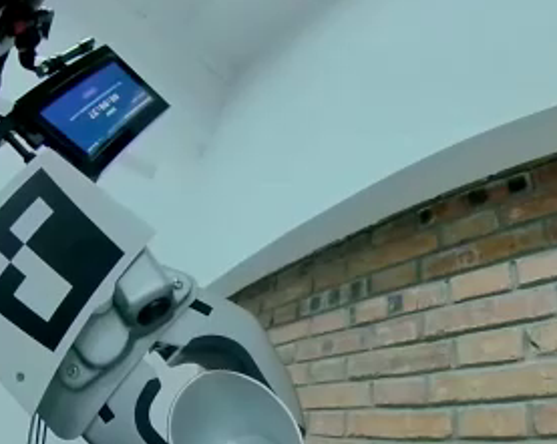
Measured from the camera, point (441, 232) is 542 mm away.
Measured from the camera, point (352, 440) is 476 mm away.
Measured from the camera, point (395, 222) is 659 mm away.
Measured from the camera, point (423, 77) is 605 mm away.
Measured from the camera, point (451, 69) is 550 mm away.
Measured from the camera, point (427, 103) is 548 mm away.
